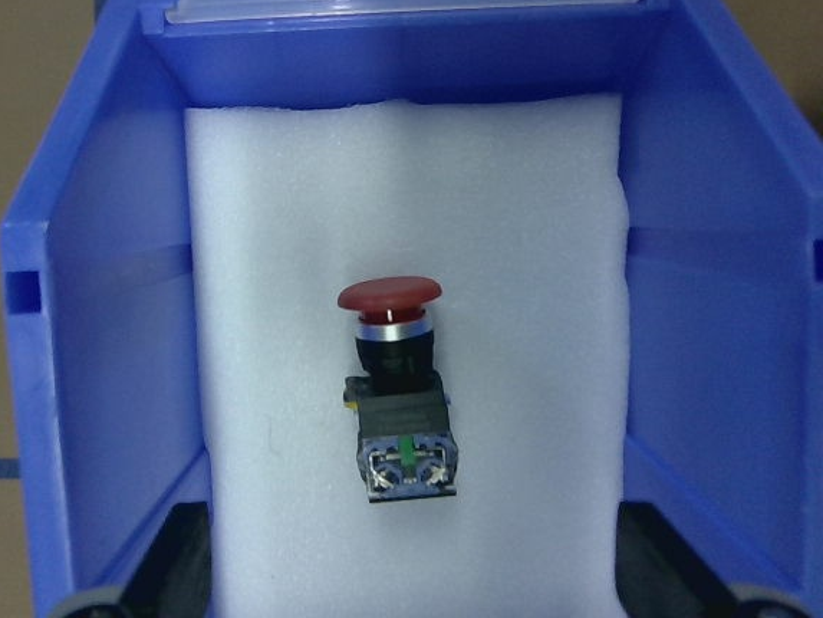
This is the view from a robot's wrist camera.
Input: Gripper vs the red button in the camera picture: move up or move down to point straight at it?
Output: Up.
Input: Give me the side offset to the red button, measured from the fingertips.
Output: Approximately 0.7 cm to the left.
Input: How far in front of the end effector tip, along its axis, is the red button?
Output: 7.5 cm or so.
